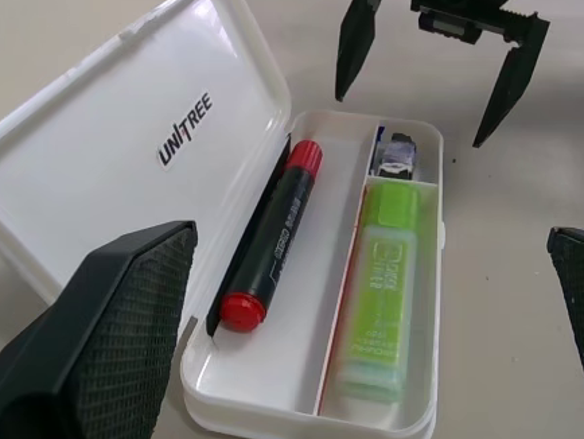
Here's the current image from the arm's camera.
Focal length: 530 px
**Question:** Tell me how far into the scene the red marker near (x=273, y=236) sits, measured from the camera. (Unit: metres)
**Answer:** Depth: 0.221 metres.

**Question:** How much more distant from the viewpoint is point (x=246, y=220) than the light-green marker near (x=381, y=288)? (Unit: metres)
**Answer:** 0.036 metres, approximately.

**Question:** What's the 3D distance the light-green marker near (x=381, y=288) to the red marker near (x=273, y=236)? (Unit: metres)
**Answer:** I'd say 0.050 metres.

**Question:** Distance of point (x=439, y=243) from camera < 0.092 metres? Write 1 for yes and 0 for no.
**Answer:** 0

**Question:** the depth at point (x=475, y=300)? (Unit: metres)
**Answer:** 0.205 metres.

